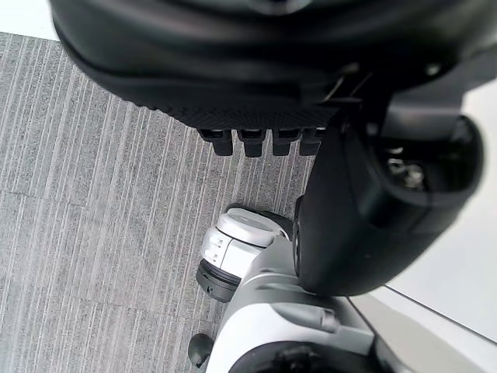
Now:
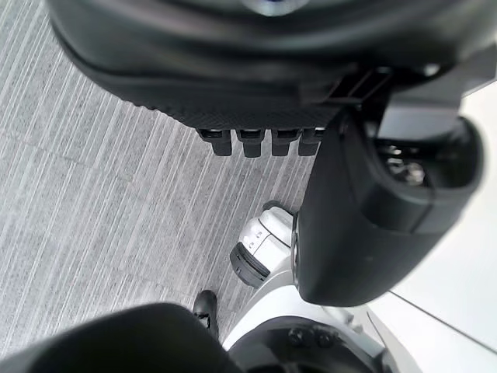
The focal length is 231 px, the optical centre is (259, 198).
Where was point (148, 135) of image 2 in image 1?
[95, 154]
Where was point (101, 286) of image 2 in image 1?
[71, 320]
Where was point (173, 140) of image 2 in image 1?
[121, 155]
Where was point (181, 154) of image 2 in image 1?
[132, 168]
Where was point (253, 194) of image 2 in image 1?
[214, 197]
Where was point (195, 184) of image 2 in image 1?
[152, 197]
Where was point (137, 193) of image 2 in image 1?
[92, 216]
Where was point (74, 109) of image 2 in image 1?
[17, 142]
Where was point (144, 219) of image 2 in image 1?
[104, 242]
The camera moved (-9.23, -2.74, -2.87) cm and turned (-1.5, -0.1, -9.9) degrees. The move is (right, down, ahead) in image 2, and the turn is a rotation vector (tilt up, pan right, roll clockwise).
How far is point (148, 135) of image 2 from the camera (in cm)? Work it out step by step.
Same point in image 1: (95, 154)
Lens distortion: small
Corrected for the turn = (95, 154) rotated by (1.5, 0.1, 9.9) degrees = (105, 120)
Shift in x = 105 - 148 = -43 px
Pixels from centre = 105 - 259 = -154 px
Depth = (focal length * move right - pixels from centre * move ahead) / shift = (231 * (-9.23) - (-154) * (-2.87)) / (-43) = (-2132.13 - 441.98) / (-43) = -2574.11 / (-43) = 59.9 cm
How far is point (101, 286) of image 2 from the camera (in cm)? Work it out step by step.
Same point in image 1: (71, 320)
Lens distortion: small
Corrected for the turn = (71, 320) rotated by (1.5, 0.1, 9.9) degrees = (56, 279)
Shift in x = 56 - 101 = -45 px
Pixels from centre = 56 - 259 = -203 px
Depth = (focal length * move right - pixels from centre * move ahead) / shift = (231 * (-9.23) - (-203) * (-2.87)) / (-45) = (-2132.13 - 582.61) / (-45) = -2714.74 / (-45) = 60.3 cm
